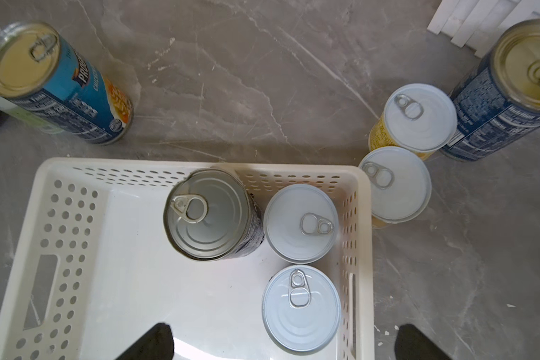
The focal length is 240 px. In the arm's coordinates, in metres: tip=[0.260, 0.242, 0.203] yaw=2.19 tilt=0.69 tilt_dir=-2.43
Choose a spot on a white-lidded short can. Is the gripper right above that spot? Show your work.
White-lidded short can: at (302, 302)
Going straight down, the gripper lands at: (290, 290)
Gap right in the image ~ 0.011 m
Gap up in the image ~ -0.010 m
Image right, in the arm's axes = (cos(yaw), sin(yaw)) = (cos(2.19), sin(2.19)) = (-0.580, 0.814)
Image up, in the arm's axes = (-sin(yaw), cos(yaw)) = (-0.814, -0.580)
Move = gap right * image right + gap up * image up = 0.011 * (-0.580, 0.814) + (-0.010) * (-0.814, -0.580) = (0.002, 0.015) m
Goal = tip + move = (0.260, 0.242) + (0.002, 0.015) = (0.262, 0.257) m
Length of the move = sqrt(0.002**2 + 0.015**2) = 0.015 m
Lined up (within 0.02 m)? 0.015 < 0.02, so yes
